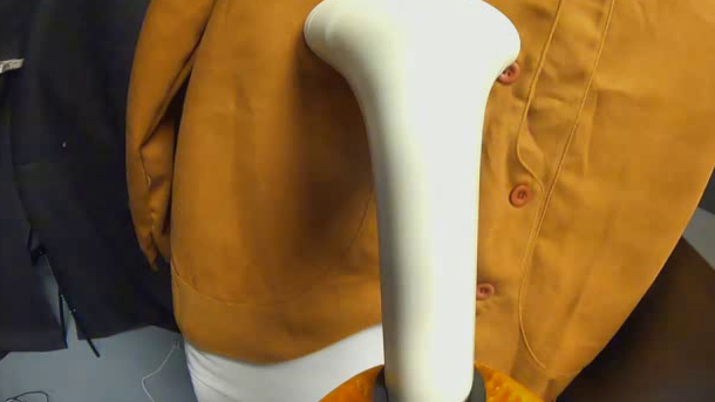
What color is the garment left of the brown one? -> Black or very dark.
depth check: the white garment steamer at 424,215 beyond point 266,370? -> No
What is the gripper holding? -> It appears to be holding a white device with a flared head, like a garment steamer.
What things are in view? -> A brown buttoned garment, a dark garment, a white flared device, something white below the brown garment, and thin cords.
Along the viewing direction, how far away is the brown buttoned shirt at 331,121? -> The brown buttoned shirt at 331,121 sits 0.213 metres from the camera.
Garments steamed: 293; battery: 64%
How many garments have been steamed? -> 293 garments
